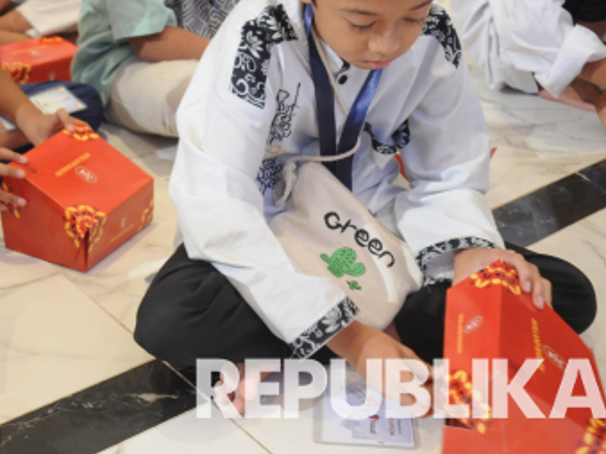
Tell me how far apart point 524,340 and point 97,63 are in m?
1.53

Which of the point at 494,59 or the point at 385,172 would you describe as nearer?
the point at 385,172

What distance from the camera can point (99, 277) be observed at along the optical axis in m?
1.84

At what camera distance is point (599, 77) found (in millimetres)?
2473

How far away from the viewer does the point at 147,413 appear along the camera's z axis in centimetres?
150

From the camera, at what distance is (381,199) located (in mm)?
1715

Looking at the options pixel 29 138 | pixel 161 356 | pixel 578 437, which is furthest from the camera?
pixel 29 138

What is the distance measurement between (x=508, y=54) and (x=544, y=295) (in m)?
1.28

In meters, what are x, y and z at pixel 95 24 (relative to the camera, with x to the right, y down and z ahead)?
(-0.56, -0.55, 2.41)

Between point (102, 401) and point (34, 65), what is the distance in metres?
1.22

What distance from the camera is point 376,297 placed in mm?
1508

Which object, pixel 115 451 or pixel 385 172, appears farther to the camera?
pixel 385 172

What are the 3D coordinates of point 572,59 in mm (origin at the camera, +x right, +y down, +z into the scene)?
(674, -429, 2424)

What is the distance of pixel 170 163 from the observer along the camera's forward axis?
7.57 feet

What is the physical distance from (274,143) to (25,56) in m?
1.19

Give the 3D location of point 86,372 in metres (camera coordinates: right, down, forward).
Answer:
(-0.37, 0.25, 1.58)

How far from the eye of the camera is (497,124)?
8.37 ft

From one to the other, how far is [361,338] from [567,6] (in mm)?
1494

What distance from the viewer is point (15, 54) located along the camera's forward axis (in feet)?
8.12

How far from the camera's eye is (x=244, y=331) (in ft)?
4.85

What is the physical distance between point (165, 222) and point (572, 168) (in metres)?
0.99

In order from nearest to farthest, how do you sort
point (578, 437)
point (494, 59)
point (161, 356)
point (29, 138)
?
point (578, 437)
point (161, 356)
point (29, 138)
point (494, 59)
